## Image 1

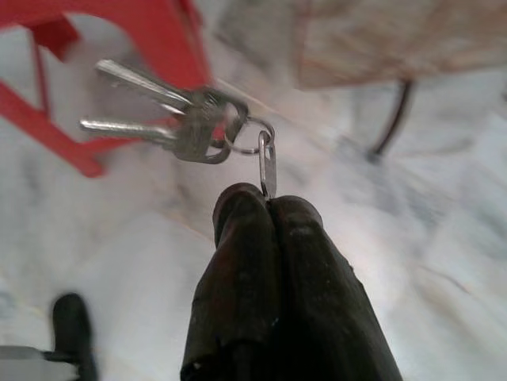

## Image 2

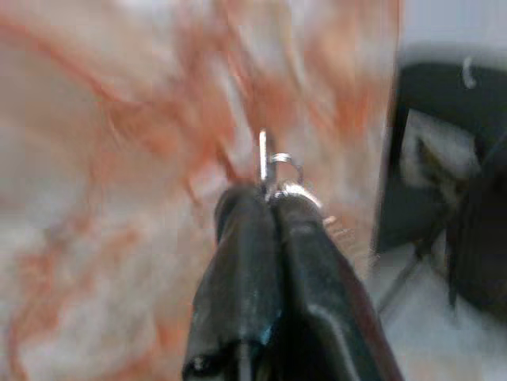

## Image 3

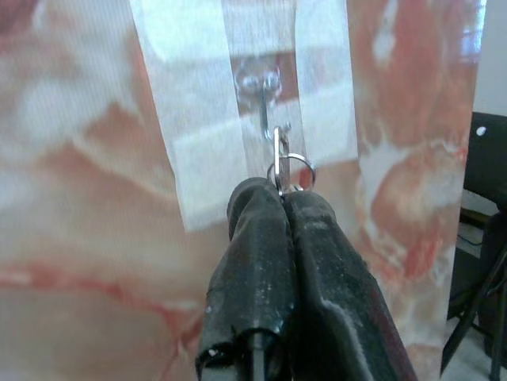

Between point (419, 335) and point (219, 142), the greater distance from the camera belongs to point (419, 335).
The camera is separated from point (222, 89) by 12.8 cm.
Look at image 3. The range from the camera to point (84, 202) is 11.5 cm.
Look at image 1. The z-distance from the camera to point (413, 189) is 67.1 cm.
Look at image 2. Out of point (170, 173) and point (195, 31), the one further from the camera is point (170, 173).
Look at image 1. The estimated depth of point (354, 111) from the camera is 71.2 cm.
